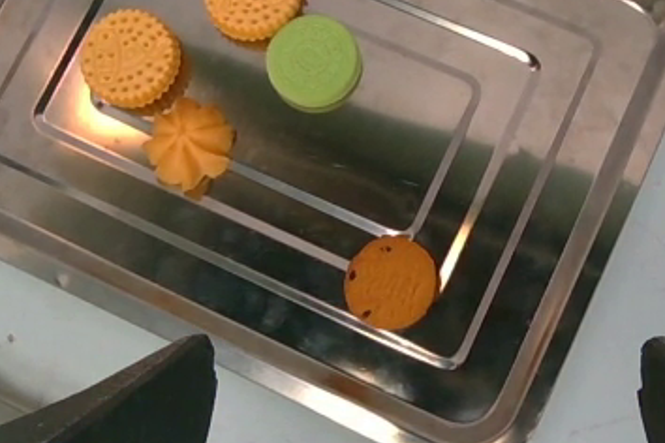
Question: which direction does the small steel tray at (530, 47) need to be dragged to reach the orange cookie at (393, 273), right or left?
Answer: Left

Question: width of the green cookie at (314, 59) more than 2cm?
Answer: Yes

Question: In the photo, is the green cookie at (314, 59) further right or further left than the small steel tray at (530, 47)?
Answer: Left

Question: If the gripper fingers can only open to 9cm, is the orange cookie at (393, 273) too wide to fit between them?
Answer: No

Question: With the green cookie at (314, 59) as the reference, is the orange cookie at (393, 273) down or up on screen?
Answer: Down

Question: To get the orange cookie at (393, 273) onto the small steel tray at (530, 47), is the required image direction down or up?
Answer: Up

